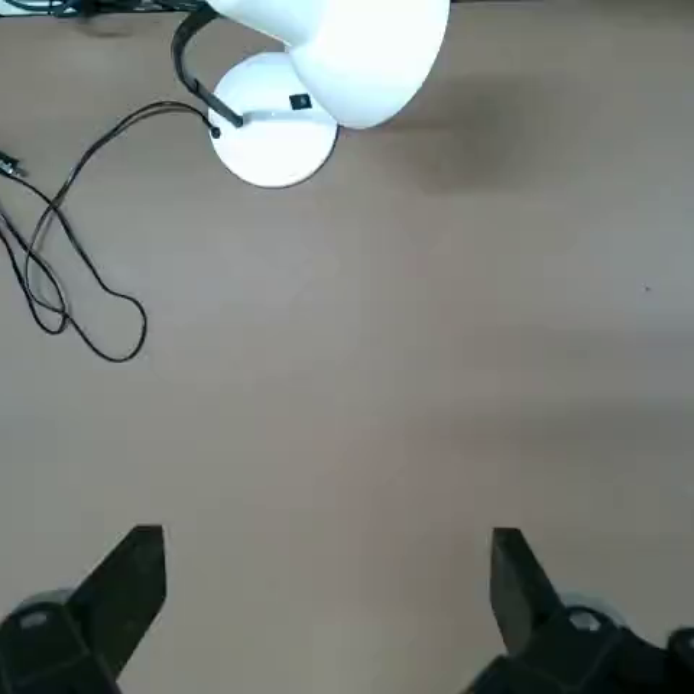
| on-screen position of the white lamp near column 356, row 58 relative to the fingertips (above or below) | above |
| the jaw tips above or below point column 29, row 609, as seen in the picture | above |
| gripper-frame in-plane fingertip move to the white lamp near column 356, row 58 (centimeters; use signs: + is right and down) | 0.2, -19.6 |
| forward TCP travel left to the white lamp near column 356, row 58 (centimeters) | 18.4 |
